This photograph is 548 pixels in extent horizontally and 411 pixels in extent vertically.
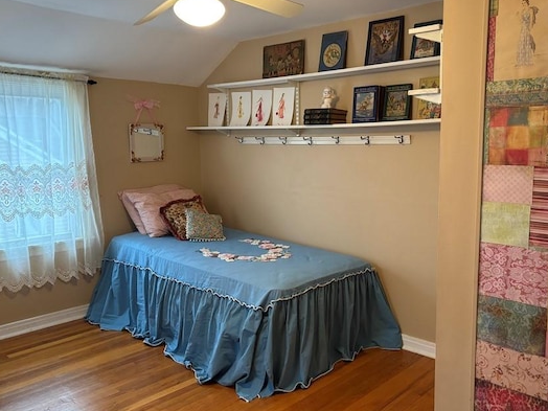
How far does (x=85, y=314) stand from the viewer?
4113mm

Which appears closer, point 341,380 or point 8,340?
point 341,380

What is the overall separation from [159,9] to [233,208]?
2.38 meters

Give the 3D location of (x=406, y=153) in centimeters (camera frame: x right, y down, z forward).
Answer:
(90, -36, 330)

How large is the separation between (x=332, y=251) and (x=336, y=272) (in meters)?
0.59

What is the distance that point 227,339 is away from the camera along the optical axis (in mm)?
2956

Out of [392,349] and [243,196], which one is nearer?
[392,349]

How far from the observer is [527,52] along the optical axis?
1.85 meters

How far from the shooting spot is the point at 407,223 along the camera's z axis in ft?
11.0

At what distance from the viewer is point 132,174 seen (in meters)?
4.33

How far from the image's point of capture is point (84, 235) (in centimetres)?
398

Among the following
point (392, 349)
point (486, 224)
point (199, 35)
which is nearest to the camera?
point (486, 224)

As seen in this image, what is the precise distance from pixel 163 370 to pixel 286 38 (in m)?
2.67

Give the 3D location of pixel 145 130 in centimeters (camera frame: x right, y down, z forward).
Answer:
(-114, -67, 437)

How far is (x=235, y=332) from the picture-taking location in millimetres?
2926

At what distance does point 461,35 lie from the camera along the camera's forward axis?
2.01 metres

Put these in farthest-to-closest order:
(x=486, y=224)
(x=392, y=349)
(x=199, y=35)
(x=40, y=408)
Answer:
(x=199, y=35), (x=392, y=349), (x=40, y=408), (x=486, y=224)

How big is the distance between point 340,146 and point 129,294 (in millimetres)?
2002

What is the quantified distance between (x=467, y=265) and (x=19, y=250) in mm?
3133

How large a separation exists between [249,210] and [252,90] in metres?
1.07

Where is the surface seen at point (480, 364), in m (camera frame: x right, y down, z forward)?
(0.90, 0.69, 2.10)

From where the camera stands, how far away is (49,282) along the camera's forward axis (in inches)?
152

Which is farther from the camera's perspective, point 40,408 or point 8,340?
point 8,340
